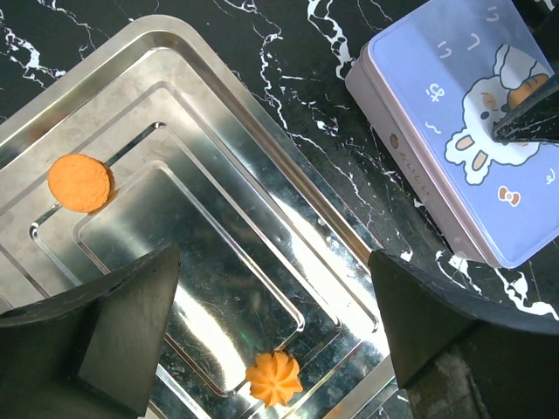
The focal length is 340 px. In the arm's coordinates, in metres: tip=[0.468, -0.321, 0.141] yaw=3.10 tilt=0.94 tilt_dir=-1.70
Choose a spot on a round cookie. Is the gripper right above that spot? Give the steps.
Round cookie: pixel (81, 182)
Going straight down, the gripper lands at: (259, 246)
Error right in the picture ≈ -0.133 m
Error up in the picture ≈ 0.047 m
Picture right, in the arm's axes = (cos(yaw), sin(yaw)) = (cos(3.10), sin(3.10)) = (-0.999, 0.042)
Picture up, in the arm's axes = (-sin(yaw), cos(yaw)) = (-0.042, -0.999)
Move = error right * picture right + error up * picture up = -0.133 * (-0.999, 0.042) + 0.047 * (-0.042, -0.999) = (0.131, -0.053) m
Goal = tip + move = (0.468, -0.321) + (0.131, -0.053) = (0.599, -0.374) m
Distance to move = sqrt(0.131^2 + (-0.053)^2) = 0.141 m
Lined up (within 0.02 m)? 0.141 >= 0.02, so no
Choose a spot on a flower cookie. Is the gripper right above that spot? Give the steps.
Flower cookie: pixel (275, 378)
Going straight down, the gripper lands at: (259, 246)
Error right in the picture ≈ 0.013 m
Error up in the picture ≈ -0.100 m
Picture right, in the arm's axes = (cos(yaw), sin(yaw)) = (cos(3.10), sin(3.10)) = (-0.999, 0.042)
Picture up, in the arm's axes = (-sin(yaw), cos(yaw)) = (-0.042, -0.999)
Move = error right * picture right + error up * picture up = 0.013 * (-0.999, 0.042) + (-0.100) * (-0.042, -0.999) = (-0.009, 0.100) m
Goal = tip + move = (0.468, -0.321) + (-0.009, 0.100) = (0.459, -0.221) m
Distance to move = sqrt((-0.009)^2 + 0.100^2) = 0.100 m
Lined up (within 0.02 m)? 0.100 >= 0.02, so no
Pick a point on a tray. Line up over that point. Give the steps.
Tray: pixel (219, 105)
Going straight down, the gripper lands at: (259, 246)
Error right in the picture ≈ -0.034 m
Error up in the picture ≈ 0.112 m
Picture right, in the arm's axes = (cos(yaw), sin(yaw)) = (cos(3.10), sin(3.10)) = (-0.999, 0.042)
Picture up, in the arm's axes = (-sin(yaw), cos(yaw)) = (-0.042, -0.999)
Move = error right * picture right + error up * picture up = -0.034 * (-0.999, 0.042) + 0.112 * (-0.042, -0.999) = (0.029, -0.113) m
Goal = tip + move = (0.468, -0.321) + (0.029, -0.113) = (0.497, -0.434) m
Distance to move = sqrt(0.029^2 + (-0.113)^2) = 0.117 m
Lined up already (within 0.02 m)? 0.117 >= 0.02, so no
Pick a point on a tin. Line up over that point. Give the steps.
Tin: pixel (437, 157)
Going straight down, the gripper lands at: (259, 246)
Error right in the picture ≈ 0.117 m
Error up in the picture ≈ 0.064 m
Picture right, in the arm's axes = (cos(yaw), sin(yaw)) = (cos(3.10), sin(3.10)) = (-0.999, 0.042)
Picture up, in the arm's axes = (-sin(yaw), cos(yaw)) = (-0.042, -0.999)
Move = error right * picture right + error up * picture up = 0.117 * (-0.999, 0.042) + 0.064 * (-0.042, -0.999) = (-0.120, -0.059) m
Goal = tip + move = (0.468, -0.321) + (-0.120, -0.059) = (0.348, -0.380) m
Distance to move = sqrt((-0.120)^2 + (-0.059)^2) = 0.134 m
Lined up already (within 0.02 m)? 0.134 >= 0.02, so no
